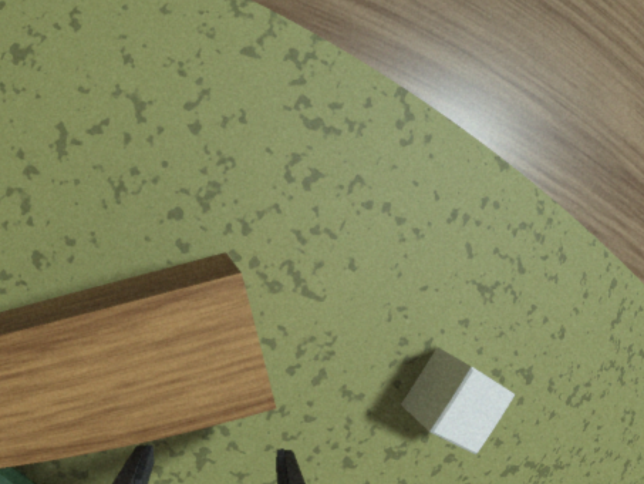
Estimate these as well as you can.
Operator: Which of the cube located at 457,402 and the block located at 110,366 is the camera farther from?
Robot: Probably the cube.
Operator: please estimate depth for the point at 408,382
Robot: It's about 0.177 m away.
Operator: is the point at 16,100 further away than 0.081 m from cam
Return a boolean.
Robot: true
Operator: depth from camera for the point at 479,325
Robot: The depth is 0.184 m.
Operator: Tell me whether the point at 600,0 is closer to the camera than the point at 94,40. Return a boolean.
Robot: false
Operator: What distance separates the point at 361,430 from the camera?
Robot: It's 0.173 m away.
